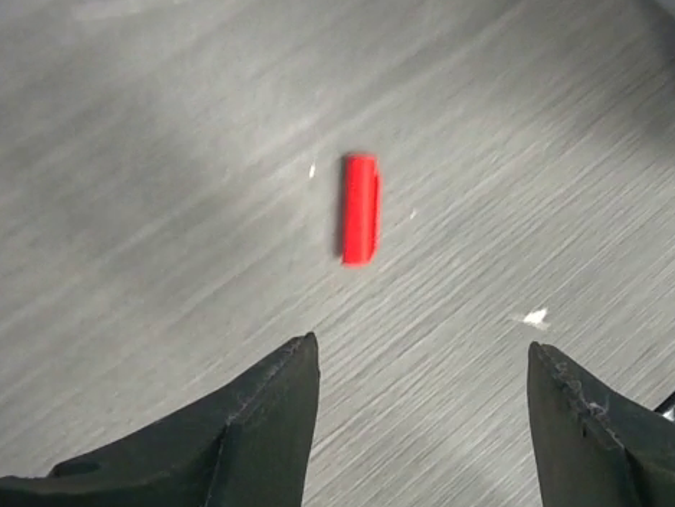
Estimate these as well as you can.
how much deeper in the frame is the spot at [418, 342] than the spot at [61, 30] 5.9 cm
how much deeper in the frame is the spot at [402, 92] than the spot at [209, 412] 14.4 cm
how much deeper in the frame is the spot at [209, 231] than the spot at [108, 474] 16.3 cm
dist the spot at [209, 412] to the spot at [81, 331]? 14.7 cm
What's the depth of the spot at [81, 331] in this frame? 23.1 cm
